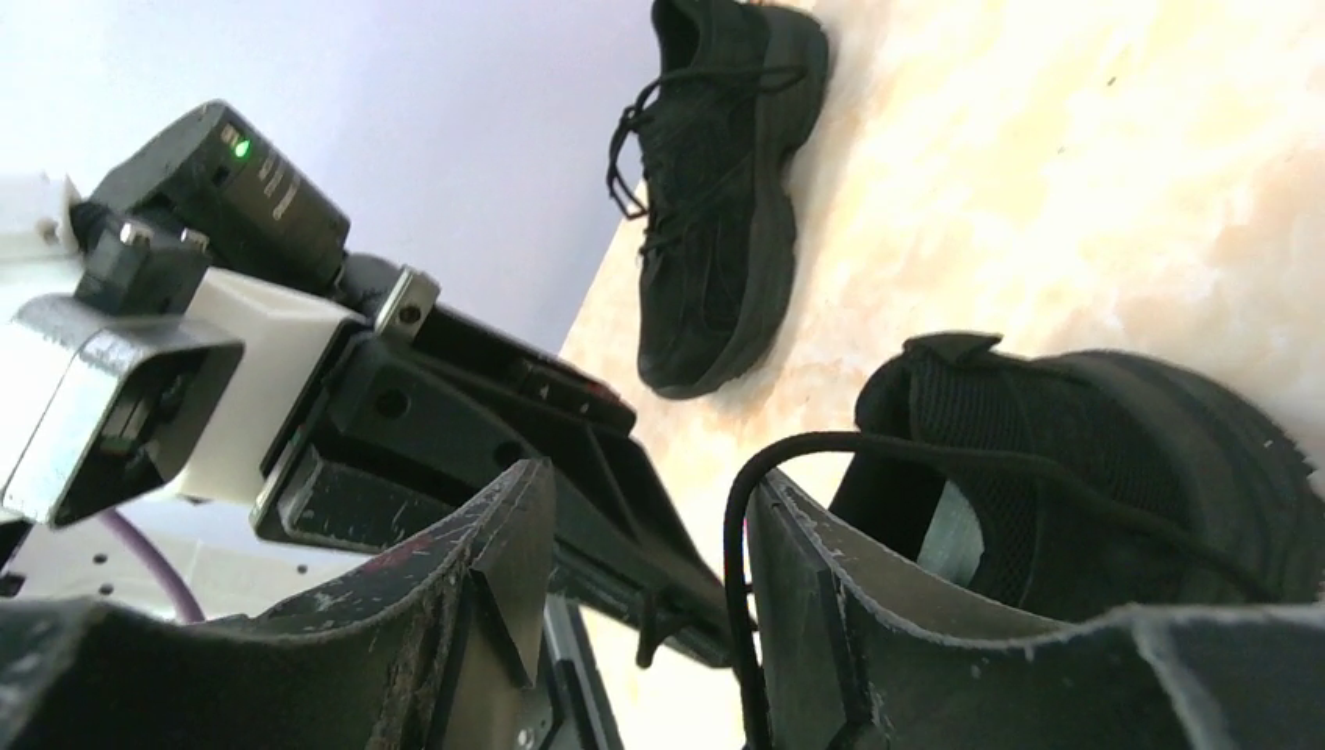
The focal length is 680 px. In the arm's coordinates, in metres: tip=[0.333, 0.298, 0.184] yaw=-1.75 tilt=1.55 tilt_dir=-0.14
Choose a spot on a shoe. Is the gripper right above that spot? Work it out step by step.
Shoe: pixel (728, 117)
Going straight down, the gripper lands at: (1064, 616)
Gap right in the image ≈ -0.055 m
Gap up in the image ≈ 0.305 m
Image right, in the arm's axes = (cos(yaw), sin(yaw)) = (cos(-1.75), sin(-1.75)) = (-0.178, -0.984)
Image up, in the arm's axes = (-sin(yaw), cos(yaw)) = (0.984, -0.178)
Move = gap right × image right + gap up × image up = -0.055 × (-0.178, -0.984) + 0.305 × (0.984, -0.178) = (0.310, 0.000) m
Goal = tip + move = (0.333, 0.298) + (0.310, 0.000) = (0.643, 0.298) m
Distance to move = √(0.310² + 0.000²) = 0.310 m
Lined up (within 0.02 m)? 0.310 ≥ 0.02, so no
